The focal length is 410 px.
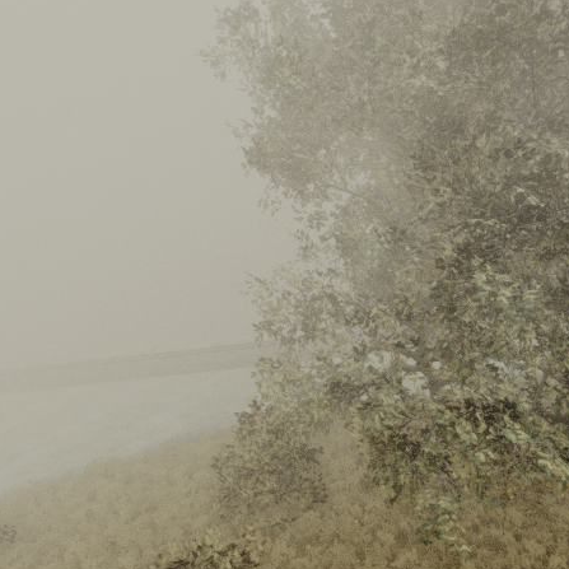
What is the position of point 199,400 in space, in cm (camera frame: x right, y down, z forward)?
(-492, 691, 2442)

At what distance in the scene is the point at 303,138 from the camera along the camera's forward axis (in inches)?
417

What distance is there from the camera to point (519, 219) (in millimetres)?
6414

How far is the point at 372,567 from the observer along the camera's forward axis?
9.02 m

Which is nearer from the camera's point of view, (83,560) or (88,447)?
(83,560)

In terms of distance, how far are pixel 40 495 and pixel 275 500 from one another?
9362mm

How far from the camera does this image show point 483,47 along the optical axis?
6.27 m

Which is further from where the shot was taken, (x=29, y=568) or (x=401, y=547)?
(x=29, y=568)

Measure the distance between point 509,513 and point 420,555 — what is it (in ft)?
7.89

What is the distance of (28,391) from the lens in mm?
32568

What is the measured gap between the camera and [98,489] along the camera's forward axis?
14.4m

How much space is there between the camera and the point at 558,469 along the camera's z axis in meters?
5.88

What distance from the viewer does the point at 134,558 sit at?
34.5ft

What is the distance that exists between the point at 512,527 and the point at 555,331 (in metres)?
5.81

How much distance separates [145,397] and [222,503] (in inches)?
695

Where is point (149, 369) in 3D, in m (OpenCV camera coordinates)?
(-10.20, 6.66, 32.26)

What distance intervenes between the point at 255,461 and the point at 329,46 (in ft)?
35.8

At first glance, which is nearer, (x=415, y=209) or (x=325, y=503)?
(x=415, y=209)

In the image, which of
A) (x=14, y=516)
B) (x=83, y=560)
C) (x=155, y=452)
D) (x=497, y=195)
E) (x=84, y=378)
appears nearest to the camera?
(x=497, y=195)

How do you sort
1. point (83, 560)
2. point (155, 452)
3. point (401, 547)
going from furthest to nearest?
point (155, 452) > point (83, 560) > point (401, 547)
